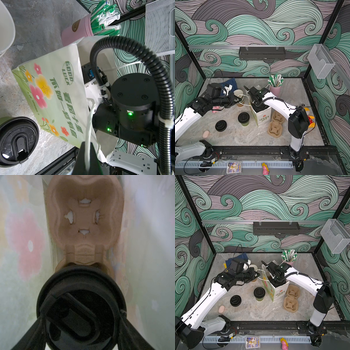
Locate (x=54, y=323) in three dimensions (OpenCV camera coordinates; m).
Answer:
(-0.026, 0.045, 0.077)

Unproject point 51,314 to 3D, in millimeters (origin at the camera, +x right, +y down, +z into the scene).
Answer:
(-28, 37, 75)

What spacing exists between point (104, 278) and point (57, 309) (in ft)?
0.146

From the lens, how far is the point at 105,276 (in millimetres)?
84

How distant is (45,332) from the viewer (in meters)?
0.081

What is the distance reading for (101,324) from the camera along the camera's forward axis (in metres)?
0.081

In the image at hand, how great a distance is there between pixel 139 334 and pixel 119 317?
0.016m

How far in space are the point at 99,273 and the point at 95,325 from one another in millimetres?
38

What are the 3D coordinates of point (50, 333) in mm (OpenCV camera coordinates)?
(-31, 54, 79)

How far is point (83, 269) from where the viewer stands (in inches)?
3.28

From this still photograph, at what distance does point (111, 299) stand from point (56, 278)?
1.86 inches

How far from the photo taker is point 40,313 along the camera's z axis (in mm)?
79

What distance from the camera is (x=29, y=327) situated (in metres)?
0.190

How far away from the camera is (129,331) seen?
66mm

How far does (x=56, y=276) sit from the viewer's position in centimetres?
8.3

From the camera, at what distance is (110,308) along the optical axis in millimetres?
78

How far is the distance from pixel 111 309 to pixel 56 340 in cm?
5.3
